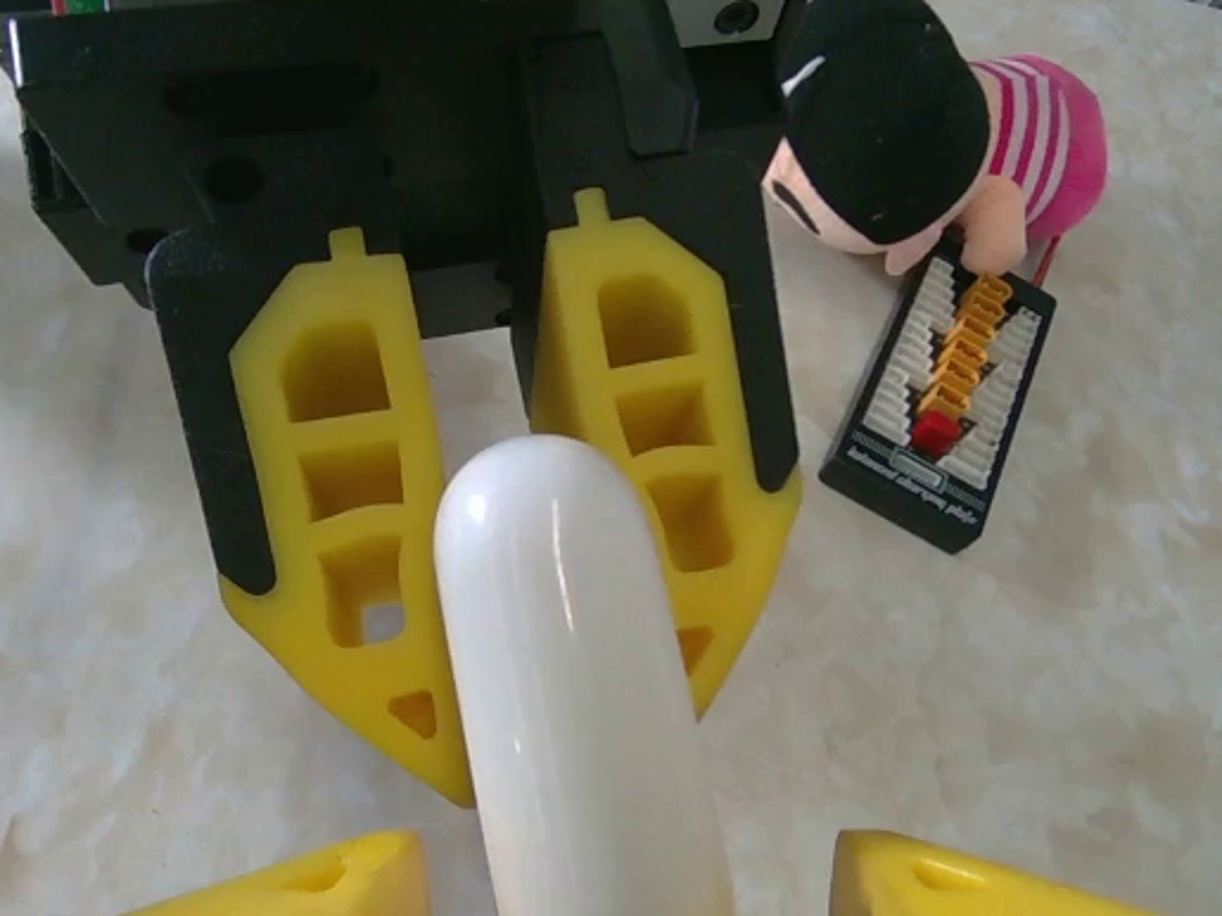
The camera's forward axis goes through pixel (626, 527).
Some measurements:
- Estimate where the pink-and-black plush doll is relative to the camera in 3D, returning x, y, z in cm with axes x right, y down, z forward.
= (10.9, -14.9, 36.0)
